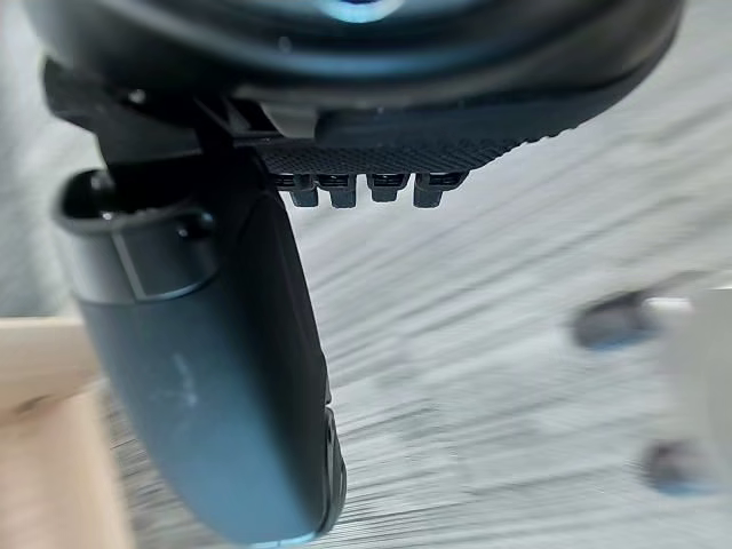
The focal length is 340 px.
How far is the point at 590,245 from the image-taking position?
0.512 m

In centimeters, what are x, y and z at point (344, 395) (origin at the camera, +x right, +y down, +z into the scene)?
(-5.5, 23.3, 69.3)

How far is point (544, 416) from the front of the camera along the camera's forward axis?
536 millimetres

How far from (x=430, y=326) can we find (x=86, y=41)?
1.978 ft

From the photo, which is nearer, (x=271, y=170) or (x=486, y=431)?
(x=271, y=170)

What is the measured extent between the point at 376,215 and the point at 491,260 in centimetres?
23.0

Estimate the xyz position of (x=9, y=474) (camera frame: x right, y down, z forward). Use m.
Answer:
(-0.935, 0.504, 0.858)

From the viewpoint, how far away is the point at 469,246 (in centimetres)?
58.9

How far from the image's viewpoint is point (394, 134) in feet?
0.202

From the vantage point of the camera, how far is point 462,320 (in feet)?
1.945

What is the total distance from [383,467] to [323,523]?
644 millimetres

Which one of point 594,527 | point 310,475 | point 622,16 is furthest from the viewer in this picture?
point 594,527

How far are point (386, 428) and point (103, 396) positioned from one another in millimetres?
950

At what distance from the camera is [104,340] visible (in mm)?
53

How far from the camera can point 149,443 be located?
0.061 m

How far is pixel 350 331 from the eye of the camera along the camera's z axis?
0.690m

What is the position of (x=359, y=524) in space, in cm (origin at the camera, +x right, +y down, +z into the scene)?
(-2.4, 47.7, 67.2)

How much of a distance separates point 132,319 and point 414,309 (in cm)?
59.3

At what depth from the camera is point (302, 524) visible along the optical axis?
7.8 centimetres

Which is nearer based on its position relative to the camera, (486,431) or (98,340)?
(98,340)

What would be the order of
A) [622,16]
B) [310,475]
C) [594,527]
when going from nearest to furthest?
[622,16] < [310,475] < [594,527]

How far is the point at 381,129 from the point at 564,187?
562mm
